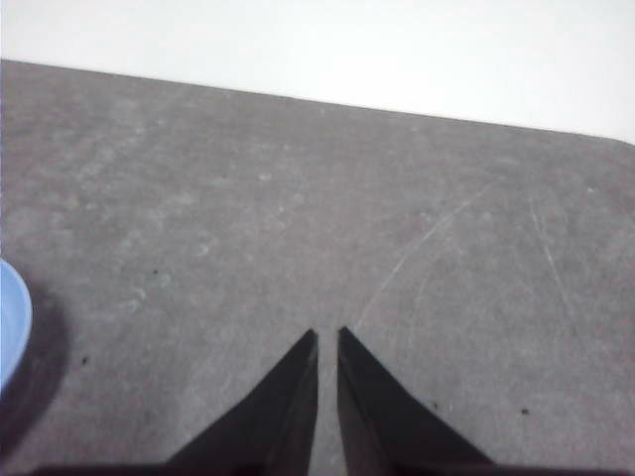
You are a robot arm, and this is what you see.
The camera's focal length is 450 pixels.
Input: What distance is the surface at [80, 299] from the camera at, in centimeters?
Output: ~28.4 centimeters
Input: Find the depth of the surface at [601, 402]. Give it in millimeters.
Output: ~271 millimeters
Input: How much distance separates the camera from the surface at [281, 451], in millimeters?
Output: ~73 millimeters
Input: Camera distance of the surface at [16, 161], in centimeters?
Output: ~41.9 centimeters
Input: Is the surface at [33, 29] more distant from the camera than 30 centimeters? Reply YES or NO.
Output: YES
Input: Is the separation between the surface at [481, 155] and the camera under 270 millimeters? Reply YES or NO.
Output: NO
